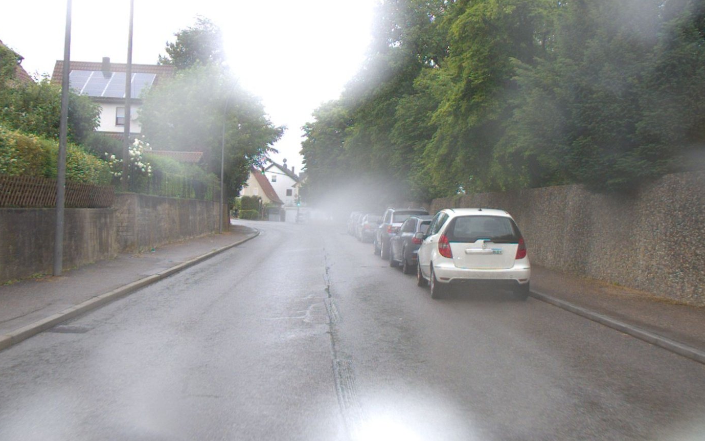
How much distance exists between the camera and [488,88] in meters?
25.2

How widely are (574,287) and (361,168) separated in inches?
2250

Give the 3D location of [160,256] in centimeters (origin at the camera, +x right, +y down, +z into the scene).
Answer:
(-569, 101, 2437)

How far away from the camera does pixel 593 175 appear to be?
1722 cm

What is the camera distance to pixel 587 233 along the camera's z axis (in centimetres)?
2011

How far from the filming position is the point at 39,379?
7.44m

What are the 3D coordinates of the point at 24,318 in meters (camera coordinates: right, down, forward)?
(-4.25, 1.21, 10.63)

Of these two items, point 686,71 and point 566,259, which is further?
point 566,259

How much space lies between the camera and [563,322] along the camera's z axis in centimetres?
1185

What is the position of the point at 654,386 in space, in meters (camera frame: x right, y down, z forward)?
(2.72, 1.43, 7.56)

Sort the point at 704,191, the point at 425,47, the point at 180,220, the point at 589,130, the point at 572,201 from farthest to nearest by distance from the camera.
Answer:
the point at 425,47, the point at 180,220, the point at 572,201, the point at 589,130, the point at 704,191

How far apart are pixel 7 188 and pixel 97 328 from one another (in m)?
5.71

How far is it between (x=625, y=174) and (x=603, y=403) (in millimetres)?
10886

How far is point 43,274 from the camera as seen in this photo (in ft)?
54.1

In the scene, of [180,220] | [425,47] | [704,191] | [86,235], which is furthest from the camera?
[425,47]

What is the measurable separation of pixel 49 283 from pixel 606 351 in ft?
33.7

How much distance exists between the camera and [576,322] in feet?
38.3

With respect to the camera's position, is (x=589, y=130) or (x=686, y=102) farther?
(x=589, y=130)

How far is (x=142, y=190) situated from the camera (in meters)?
26.9

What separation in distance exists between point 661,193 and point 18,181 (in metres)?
12.3

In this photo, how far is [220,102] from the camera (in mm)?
49744

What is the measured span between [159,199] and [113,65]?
33506 millimetres

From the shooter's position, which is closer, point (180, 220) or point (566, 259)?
point (566, 259)
